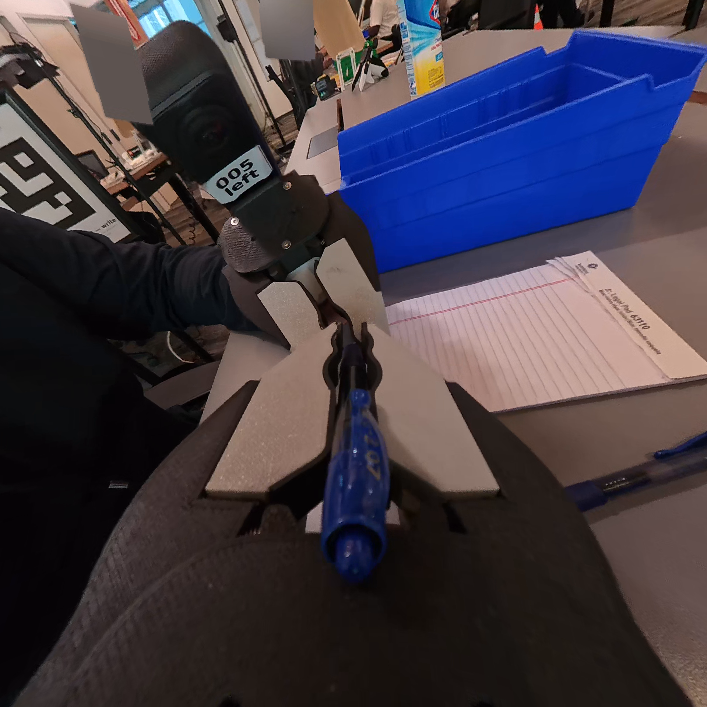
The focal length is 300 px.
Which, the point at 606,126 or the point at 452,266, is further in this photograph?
the point at 452,266

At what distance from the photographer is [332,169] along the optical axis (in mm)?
658

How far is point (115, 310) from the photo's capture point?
0.36 m

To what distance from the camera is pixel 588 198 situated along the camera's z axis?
0.26 metres

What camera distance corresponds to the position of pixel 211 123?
0.13 meters

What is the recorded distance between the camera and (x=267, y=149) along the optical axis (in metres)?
0.16

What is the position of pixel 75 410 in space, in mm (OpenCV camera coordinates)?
(-274, 56, 293)

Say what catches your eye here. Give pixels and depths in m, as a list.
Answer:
- pen (355, 470): 0.050 m

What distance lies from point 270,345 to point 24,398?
216mm

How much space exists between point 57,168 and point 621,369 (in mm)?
962

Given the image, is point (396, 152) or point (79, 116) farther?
point (79, 116)

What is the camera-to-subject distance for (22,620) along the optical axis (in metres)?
0.23

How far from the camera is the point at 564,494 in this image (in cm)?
6.4

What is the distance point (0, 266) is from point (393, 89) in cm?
119.4

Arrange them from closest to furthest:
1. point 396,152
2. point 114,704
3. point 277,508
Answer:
point 114,704 → point 277,508 → point 396,152

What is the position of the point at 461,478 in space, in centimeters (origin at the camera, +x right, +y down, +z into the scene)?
(2.4, 2.8, 6.7)

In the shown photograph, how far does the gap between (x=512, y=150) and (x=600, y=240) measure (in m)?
0.11

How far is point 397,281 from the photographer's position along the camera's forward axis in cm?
31.6
